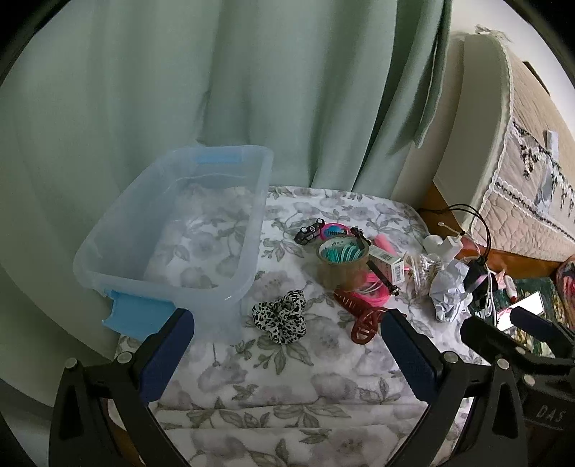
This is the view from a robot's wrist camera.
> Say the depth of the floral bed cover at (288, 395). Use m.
0.228 meters
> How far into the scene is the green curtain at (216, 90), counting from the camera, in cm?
35.0 centimeters
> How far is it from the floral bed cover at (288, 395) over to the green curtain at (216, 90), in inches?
21.0 inches
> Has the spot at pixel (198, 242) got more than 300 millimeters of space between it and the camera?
yes
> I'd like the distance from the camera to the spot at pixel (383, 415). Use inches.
7.7 inches
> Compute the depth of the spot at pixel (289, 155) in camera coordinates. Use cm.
48.0 centimeters
